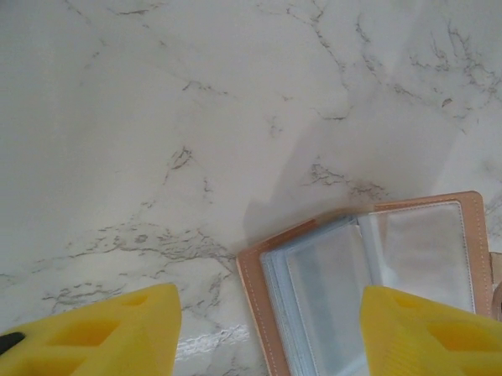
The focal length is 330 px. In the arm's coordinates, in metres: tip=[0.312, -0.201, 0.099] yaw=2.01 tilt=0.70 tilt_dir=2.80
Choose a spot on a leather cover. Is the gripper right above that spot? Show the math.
Leather cover: pixel (491, 268)
Where the gripper would land: (185, 250)
Gap right in the image ~ 0.161 m
Gap up in the image ~ -0.014 m
Image right, in the arm's axes = (cos(yaw), sin(yaw)) = (cos(2.01), sin(2.01)) = (-0.425, 0.905)
Image up, in the arm's axes = (-sin(yaw), cos(yaw)) = (-0.905, -0.425)
Move = gap right * image right + gap up * image up = 0.161 * (-0.425, 0.905) + (-0.014) * (-0.905, -0.425) = (-0.056, 0.152) m
Target = tip + move = (0.312, -0.201) + (-0.056, 0.152) = (0.256, -0.049) m
Length of the move = sqrt((-0.056)**2 + 0.152**2) = 0.162 m
Lined up (within 0.02 m)? 0.162 >= 0.02, so no
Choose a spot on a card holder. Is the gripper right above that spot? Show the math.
Card holder: pixel (422, 247)
Where the gripper would land: (185, 250)
Gap right in the image ~ 0.139 m
Gap up in the image ~ -0.003 m
Image right, in the arm's axes = (cos(yaw), sin(yaw)) = (cos(2.01), sin(2.01)) = (-0.425, 0.905)
Image up, in the arm's axes = (-sin(yaw), cos(yaw)) = (-0.905, -0.425)
Move = gap right * image right + gap up * image up = 0.139 * (-0.425, 0.905) + (-0.003) * (-0.905, -0.425) = (-0.056, 0.127) m
Target = tip + move = (0.312, -0.201) + (-0.056, 0.127) = (0.256, -0.074) m
Length of the move = sqrt((-0.056)**2 + 0.127**2) = 0.139 m
Lined up (within 0.02 m)? 0.139 >= 0.02, so no
